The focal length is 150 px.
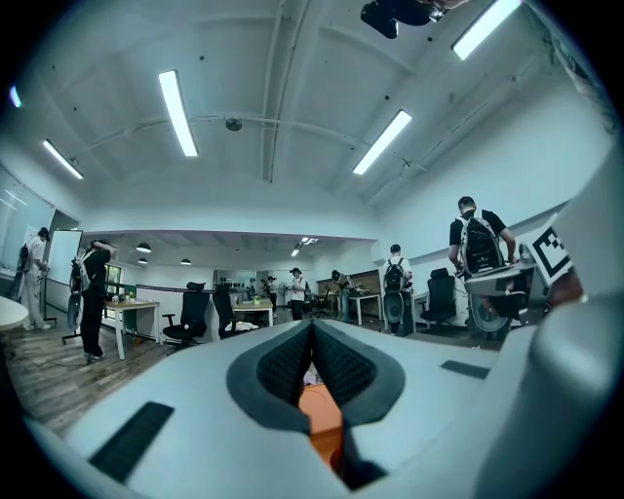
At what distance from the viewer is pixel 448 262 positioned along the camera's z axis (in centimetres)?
212.1

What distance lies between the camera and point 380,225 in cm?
372.5

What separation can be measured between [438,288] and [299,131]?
365.5 centimetres

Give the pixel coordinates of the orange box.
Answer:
(322, 421)

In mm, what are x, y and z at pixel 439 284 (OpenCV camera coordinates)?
(2285, 633, 2121)

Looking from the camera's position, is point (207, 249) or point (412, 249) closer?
point (412, 249)

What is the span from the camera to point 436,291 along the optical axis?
214.5 centimetres

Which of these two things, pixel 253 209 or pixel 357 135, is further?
pixel 253 209

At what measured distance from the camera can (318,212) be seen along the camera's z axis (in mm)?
3261

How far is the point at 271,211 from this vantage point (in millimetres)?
2948

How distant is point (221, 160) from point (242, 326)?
3.133m

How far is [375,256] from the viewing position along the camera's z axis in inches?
143.46

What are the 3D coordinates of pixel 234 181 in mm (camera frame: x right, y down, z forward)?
(-1683, -1469, 2837)

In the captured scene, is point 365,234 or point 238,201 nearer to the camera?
point 238,201

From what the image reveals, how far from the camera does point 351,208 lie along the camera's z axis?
3575 millimetres

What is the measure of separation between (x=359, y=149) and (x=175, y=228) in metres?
3.831

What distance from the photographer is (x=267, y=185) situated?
305.3 cm

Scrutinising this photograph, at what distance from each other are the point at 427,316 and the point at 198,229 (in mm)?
4257
